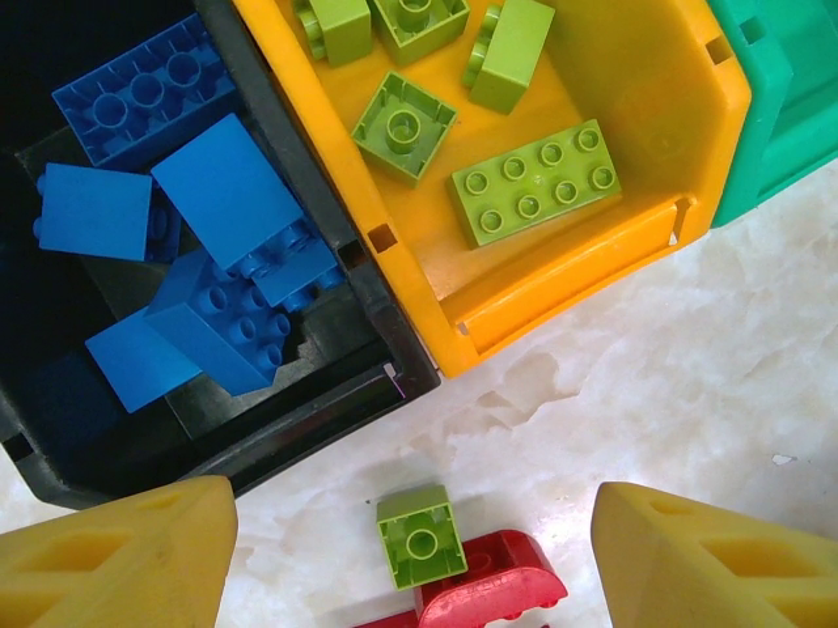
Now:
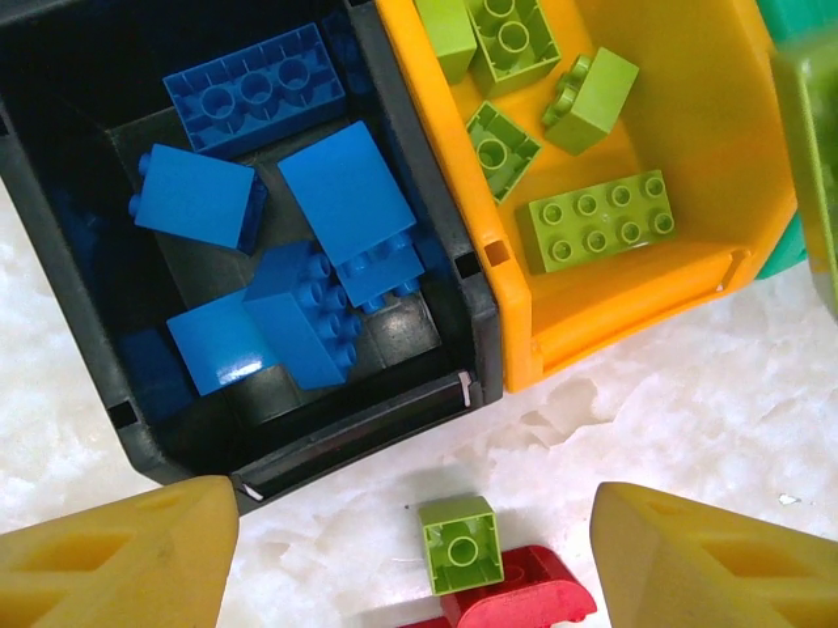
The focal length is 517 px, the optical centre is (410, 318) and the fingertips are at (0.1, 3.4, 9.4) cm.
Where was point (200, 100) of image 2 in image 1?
[93, 111]
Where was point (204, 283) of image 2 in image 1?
[134, 297]
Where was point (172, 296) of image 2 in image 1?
[96, 315]
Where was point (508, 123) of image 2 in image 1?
[418, 91]
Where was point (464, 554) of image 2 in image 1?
[425, 547]
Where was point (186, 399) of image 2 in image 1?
[113, 419]
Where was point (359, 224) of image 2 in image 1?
[242, 223]
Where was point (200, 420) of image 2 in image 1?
[131, 438]
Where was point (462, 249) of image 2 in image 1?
[344, 238]
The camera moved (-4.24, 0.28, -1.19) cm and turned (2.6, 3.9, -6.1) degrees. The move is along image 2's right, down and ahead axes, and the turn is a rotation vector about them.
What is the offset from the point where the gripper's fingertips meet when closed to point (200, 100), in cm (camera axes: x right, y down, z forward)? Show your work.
Match in image 1: (93, 111)
Lens distortion: small
With the camera's turn undone = (93, 111) rotated by (-2.6, -3.9, 6.1) degrees = (73, 94)
Parallax in x = 73 - 200 = -127 px
Pixels from centre = 73 - 410 = -337 px
Depth = (focal length * move right - pixels from centre * move ahead) / parallax = (517 * (-4.24) - (-337) * (-1.19)) / (-127) = (-2192.08 - 401.03) / (-127) = -2593.11 / (-127) = 20.4 cm
Right of the camera ~ -8.4 cm
Down from the camera ~ -8.7 cm
From the fingertips = (right, down, depth) - fingertips = (-8.4, -8.7, 20.4) - (0.1, 3.4, 9.4) = (-8.5, -12.1, 11.0) cm
If I closed now, would that point be between the fingertips? no
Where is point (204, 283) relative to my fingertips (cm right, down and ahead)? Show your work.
Match in image 1: (134, 297)
Lens distortion: small
With the camera's turn undone = (134, 297) rotated by (-2.6, -3.9, 6.1) degrees = (90, 288)
Parallax in x = 90 - 204 = -114 px
Pixels from centre = 90 - 410 = -320 px
Depth = (focal length * move right - pixels from centre * move ahead) / parallax = (517 * (-4.24) - (-320) * (-1.19)) / (-114) = (-2192.08 - 380.8) / (-114) = -2572.88 / (-114) = 22.6 cm
Right of the camera = (x - centre x) * depth / focal length = (204 - 410) * 22.6 / 517 = -9.0 cm
Down from the camera = (y - centre y) * depth / focal length = (283 - 318) * 22.6 / 517 = -1.5 cm
From the fingertips = (right, down, depth) - fingertips = (-9.0, -1.5, 22.6) - (0.1, 3.4, 9.4) = (-9.1, -4.9, 13.2) cm
If I closed now, would that point be between the fingertips? no
